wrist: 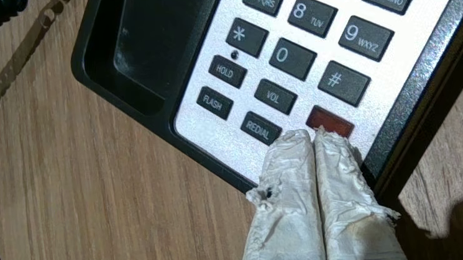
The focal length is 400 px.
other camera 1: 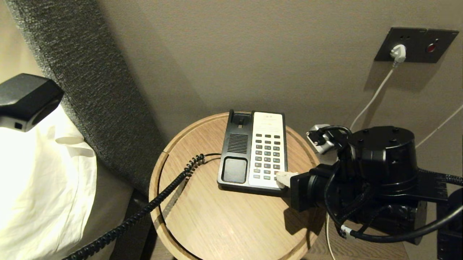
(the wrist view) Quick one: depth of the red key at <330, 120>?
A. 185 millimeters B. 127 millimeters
B
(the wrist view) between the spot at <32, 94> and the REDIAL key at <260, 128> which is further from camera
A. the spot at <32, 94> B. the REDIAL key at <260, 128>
A
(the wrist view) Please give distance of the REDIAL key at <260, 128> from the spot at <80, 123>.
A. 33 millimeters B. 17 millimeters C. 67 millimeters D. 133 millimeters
D
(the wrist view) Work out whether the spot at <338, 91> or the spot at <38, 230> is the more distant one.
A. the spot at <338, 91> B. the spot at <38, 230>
B
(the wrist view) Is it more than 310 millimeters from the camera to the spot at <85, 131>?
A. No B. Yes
A
